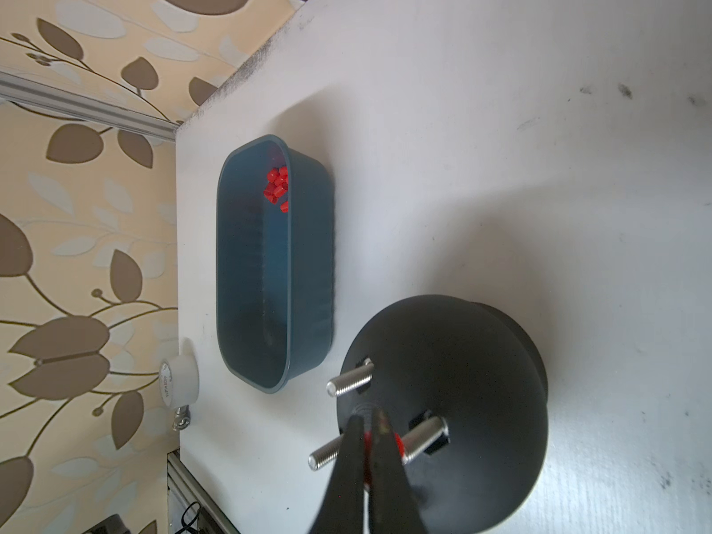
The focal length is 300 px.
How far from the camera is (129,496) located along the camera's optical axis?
0.70 meters

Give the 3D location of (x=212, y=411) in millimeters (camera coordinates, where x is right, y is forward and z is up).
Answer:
(-272, 580, -257)

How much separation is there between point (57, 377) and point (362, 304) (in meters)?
0.70

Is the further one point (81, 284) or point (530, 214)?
point (81, 284)

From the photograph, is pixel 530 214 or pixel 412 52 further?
pixel 412 52

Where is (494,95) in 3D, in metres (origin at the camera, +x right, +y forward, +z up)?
(0.102, 0.216, 0.118)

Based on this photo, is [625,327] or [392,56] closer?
[625,327]

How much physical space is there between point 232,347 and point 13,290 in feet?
1.69

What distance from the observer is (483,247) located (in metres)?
0.22

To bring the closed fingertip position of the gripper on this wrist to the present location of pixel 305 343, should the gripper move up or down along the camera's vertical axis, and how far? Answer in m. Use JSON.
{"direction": "down", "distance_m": 0.022}

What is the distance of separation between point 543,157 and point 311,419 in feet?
1.15

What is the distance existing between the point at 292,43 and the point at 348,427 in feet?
1.47

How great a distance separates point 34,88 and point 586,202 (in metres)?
0.89

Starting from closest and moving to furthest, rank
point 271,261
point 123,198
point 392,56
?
point 392,56, point 271,261, point 123,198

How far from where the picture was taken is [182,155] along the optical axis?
676 millimetres

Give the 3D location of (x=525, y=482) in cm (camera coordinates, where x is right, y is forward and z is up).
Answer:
(7.6, 13.3, -9.0)

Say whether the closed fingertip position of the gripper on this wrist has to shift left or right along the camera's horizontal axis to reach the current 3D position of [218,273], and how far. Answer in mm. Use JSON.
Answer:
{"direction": "left", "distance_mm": 180}

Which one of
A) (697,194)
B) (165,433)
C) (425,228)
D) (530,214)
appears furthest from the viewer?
(165,433)

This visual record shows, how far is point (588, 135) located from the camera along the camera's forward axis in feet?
0.58

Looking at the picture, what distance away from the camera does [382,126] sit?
11.34 inches

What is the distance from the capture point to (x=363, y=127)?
1.002 feet

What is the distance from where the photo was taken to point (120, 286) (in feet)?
2.26

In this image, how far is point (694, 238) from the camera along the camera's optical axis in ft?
0.49

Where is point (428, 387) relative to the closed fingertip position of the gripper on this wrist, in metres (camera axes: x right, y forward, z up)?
(0.031, 0.043, -0.003)

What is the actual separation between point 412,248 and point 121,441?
811mm

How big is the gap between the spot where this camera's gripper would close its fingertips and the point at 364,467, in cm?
1.5

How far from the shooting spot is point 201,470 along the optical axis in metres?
0.63
